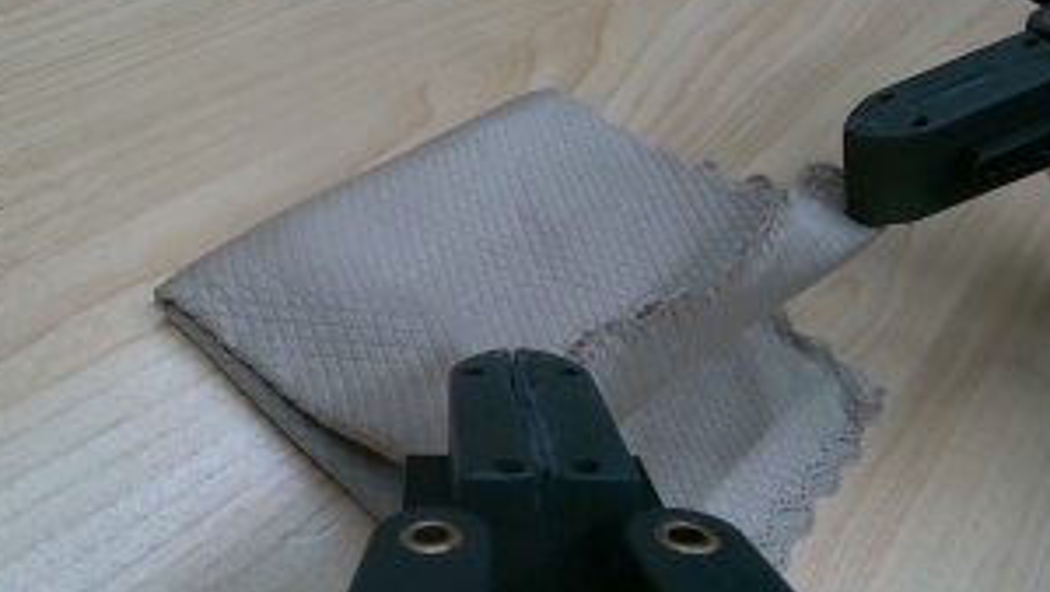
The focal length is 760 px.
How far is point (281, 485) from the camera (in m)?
0.150
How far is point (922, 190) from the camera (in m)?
0.150
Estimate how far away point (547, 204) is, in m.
0.192
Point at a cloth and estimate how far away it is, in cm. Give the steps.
Position in the image: (533, 236)
Opposite edges: (186, 269), (825, 347)
Apparent size = √((825 − 186)² + (347 − 269)²) = 644 px
True size ≈ 16.1 cm
Depth = focal length × true size ÷ apparent size = 760 × 16.1 ÷ 644 = 19.0 cm
